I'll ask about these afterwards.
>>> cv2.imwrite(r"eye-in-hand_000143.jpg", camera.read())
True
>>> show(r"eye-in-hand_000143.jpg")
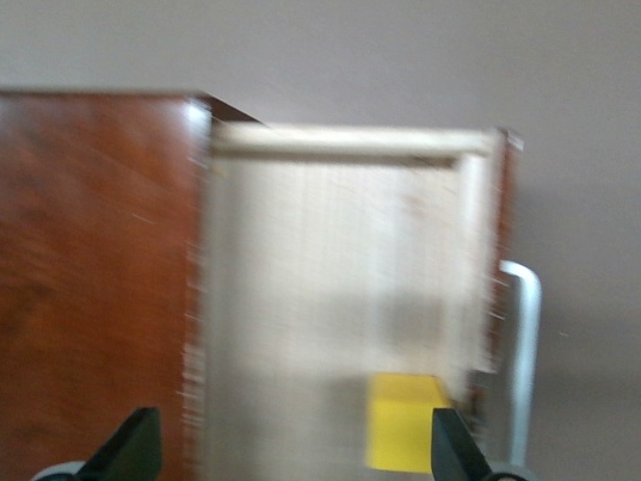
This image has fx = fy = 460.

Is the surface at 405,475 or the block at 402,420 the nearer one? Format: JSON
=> {"result": "block at 402,420"}
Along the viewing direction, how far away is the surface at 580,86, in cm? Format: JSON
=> {"result_cm": 40.8}
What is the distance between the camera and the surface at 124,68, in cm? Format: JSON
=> {"result_cm": 47.6}
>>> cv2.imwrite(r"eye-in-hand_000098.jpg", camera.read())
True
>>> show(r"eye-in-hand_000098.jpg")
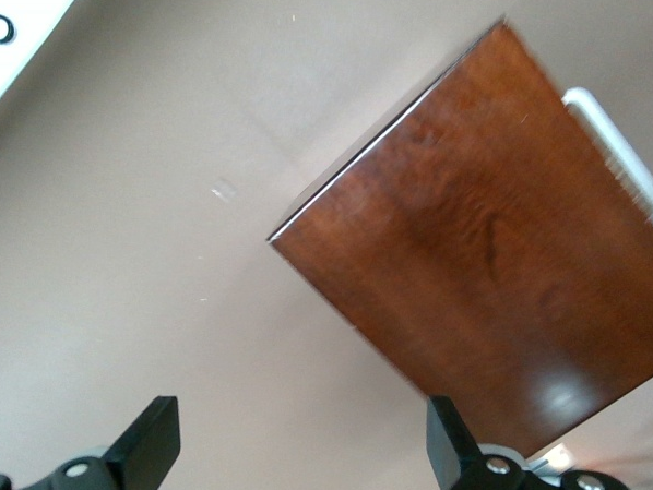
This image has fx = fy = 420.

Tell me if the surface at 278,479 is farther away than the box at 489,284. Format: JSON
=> {"result": true}
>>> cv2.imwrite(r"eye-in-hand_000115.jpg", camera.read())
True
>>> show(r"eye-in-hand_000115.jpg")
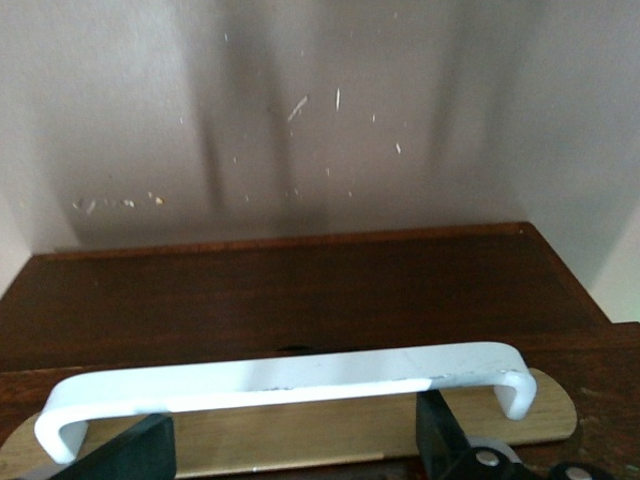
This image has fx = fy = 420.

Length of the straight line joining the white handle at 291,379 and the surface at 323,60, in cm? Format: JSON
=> {"result_cm": 15.9}
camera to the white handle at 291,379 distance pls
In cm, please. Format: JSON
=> {"result_cm": 13.6}
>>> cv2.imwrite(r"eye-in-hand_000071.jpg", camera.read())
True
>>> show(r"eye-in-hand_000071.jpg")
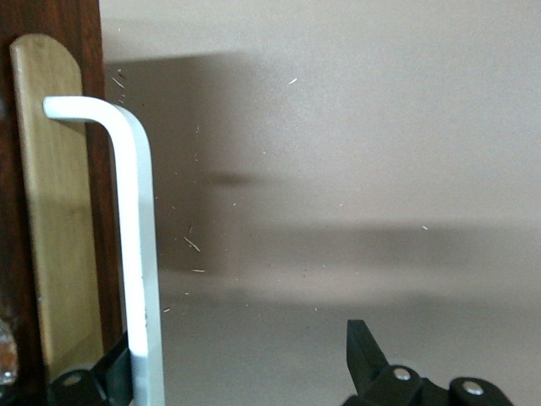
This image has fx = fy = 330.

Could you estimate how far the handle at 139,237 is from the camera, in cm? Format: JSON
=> {"result_cm": 11.1}
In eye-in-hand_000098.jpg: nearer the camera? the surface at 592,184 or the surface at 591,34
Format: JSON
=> {"result": "surface at 592,184"}
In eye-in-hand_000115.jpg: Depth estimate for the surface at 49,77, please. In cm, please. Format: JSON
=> {"result_cm": 20.8}
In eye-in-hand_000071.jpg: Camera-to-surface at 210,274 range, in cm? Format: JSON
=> {"result_cm": 26.9}
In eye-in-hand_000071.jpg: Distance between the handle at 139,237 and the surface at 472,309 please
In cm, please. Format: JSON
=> {"result_cm": 24.2}
